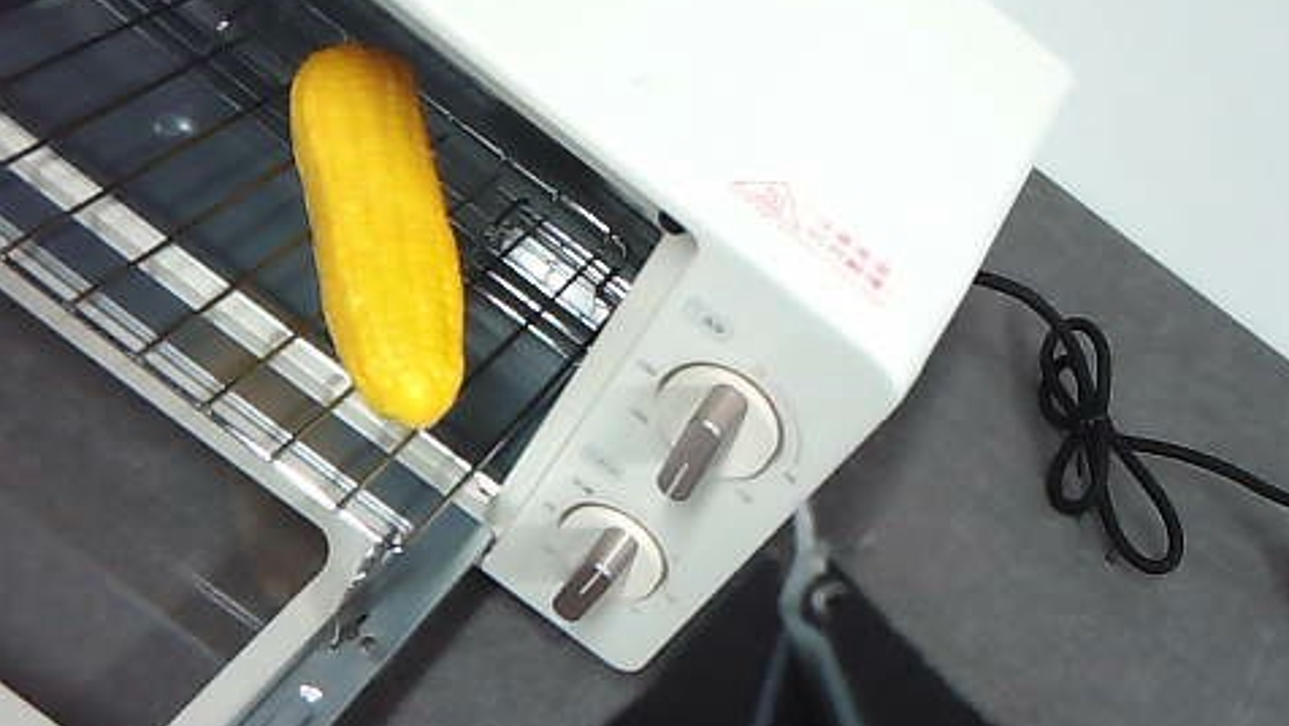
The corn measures 0.038m across.
